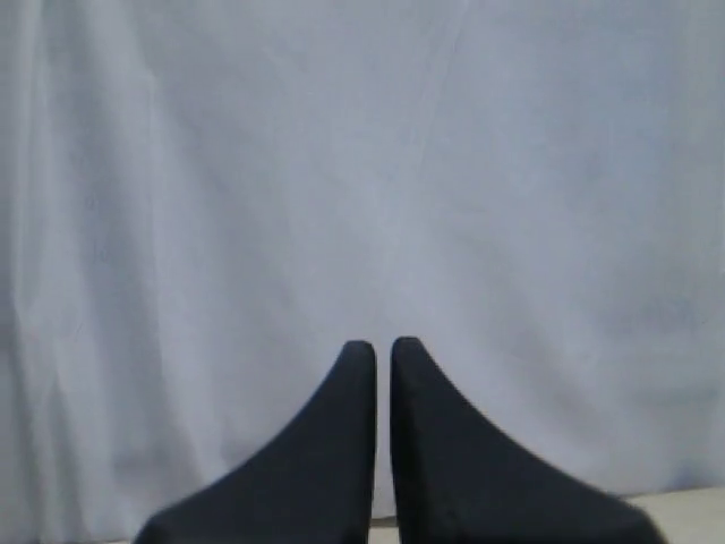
**Say the depth of the white curtain at pixel (363, 170).
(1) 108.2 centimeters
(2) 176.1 centimeters
(3) 66.5 centimeters
(4) 286.5 centimeters**
3

**The spot at pixel (620, 37) vs the spot at pixel (282, 358): is the first one farther from the camera?
(1) No
(2) Yes**
1

**distance from camera to the spot at pixel (288, 207)?
(1) 68.2 centimeters
(2) 23.9 centimeters
(3) 40.4 centimeters
(4) 14.2 centimeters**
1

**Tell me the distance from the camera to the spot at pixel (229, 300).
(1) 148.4 centimeters
(2) 70.9 centimeters
(3) 310.8 centimeters
(4) 650.6 centimeters**
2

**For this image, is the spot at pixel (600, 245) less than 200 centimeters away from the camera?
(1) No
(2) Yes**
2

